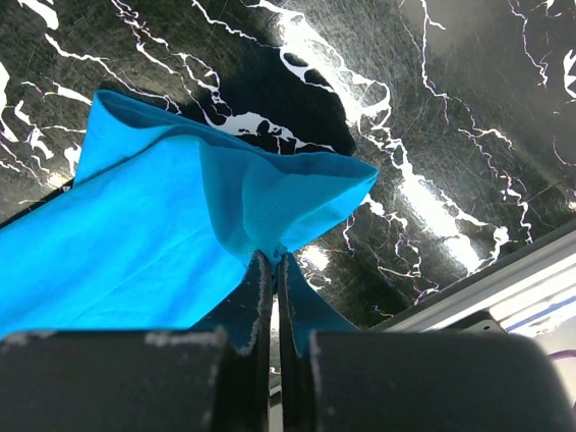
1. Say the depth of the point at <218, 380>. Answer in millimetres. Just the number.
36
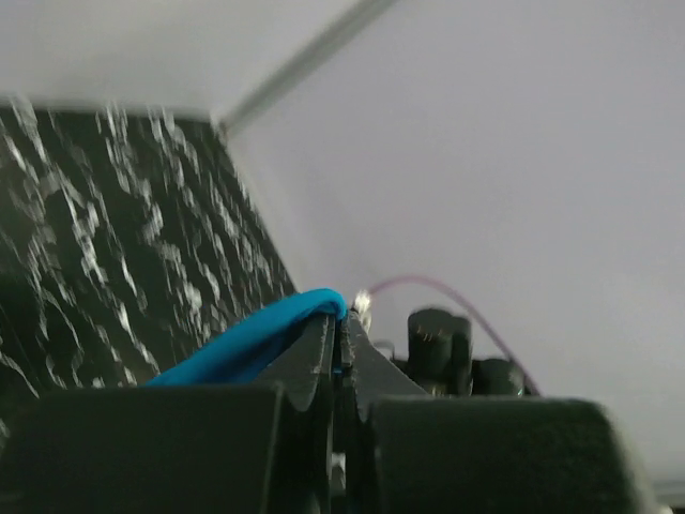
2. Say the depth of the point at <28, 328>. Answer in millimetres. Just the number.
495
